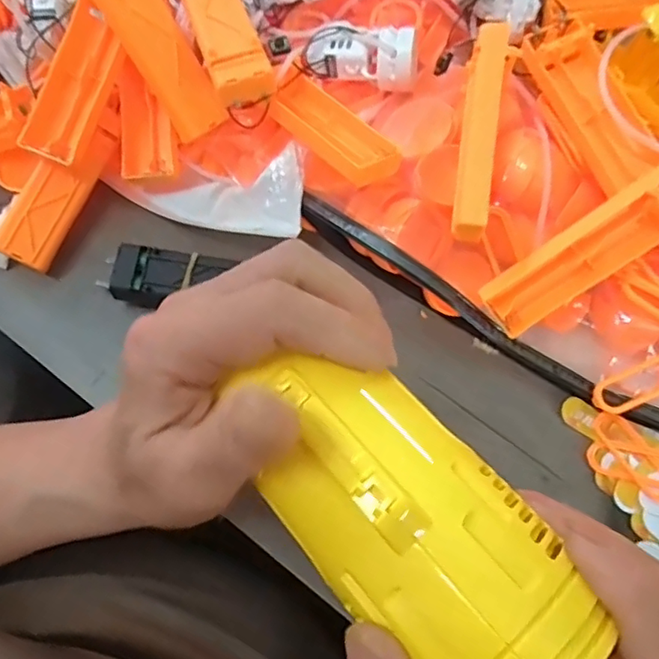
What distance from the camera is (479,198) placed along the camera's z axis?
0.925ft

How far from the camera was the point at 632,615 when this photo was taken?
0.417 ft

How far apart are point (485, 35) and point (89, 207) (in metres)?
0.260

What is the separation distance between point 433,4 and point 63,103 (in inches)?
9.52

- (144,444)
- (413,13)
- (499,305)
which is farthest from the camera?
(413,13)

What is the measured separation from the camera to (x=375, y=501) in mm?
135

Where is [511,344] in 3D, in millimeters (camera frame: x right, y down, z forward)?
(107, 9, 322)

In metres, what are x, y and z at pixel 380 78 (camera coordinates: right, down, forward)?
(0.031, -0.151, 0.329)

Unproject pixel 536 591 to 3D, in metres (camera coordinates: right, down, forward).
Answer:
(0.049, 0.062, 0.130)

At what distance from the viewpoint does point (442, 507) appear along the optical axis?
0.140 m

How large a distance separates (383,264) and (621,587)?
0.764 feet

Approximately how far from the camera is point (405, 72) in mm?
326

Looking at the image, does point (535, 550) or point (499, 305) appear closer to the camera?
point (535, 550)

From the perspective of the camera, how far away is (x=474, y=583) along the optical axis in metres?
0.132

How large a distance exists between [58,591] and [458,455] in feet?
0.861

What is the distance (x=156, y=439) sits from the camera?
156mm

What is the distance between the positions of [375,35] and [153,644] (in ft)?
1.171

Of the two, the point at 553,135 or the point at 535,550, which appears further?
the point at 553,135

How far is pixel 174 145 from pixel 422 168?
159 millimetres

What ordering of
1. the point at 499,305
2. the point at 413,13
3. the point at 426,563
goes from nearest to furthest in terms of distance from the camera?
the point at 426,563
the point at 499,305
the point at 413,13

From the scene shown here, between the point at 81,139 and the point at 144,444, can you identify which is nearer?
the point at 144,444

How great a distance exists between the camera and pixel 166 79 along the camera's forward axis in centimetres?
32.3

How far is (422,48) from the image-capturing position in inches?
13.93
